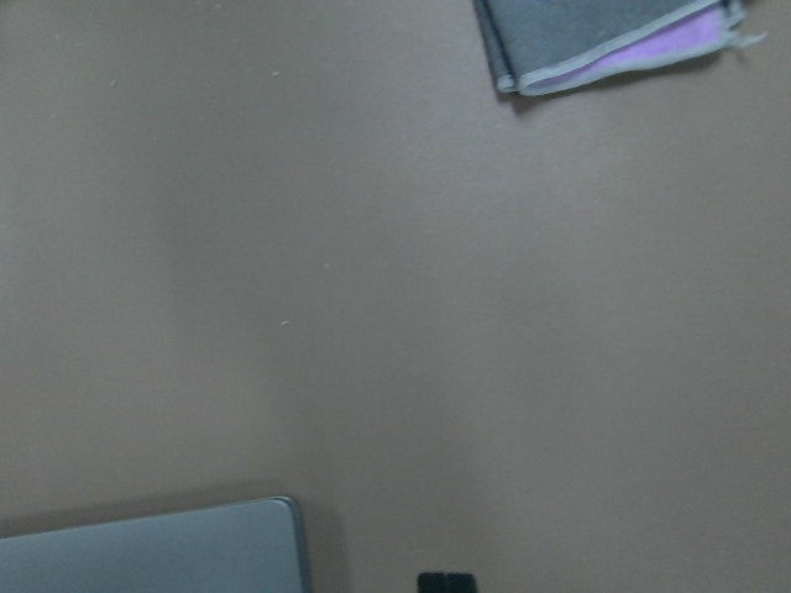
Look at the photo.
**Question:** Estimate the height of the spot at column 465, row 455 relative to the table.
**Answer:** Approximately 0.0 centimeters.

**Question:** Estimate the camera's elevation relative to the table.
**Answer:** Approximately 28.6 centimeters.

